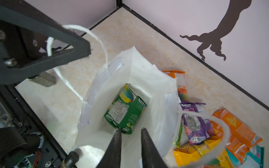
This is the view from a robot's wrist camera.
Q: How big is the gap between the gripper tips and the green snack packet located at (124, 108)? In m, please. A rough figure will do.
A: Close to 0.28 m.
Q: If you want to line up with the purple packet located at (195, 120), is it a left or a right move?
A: Confirmed: right.
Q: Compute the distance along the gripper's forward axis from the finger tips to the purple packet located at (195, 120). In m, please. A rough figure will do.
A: About 0.20 m.
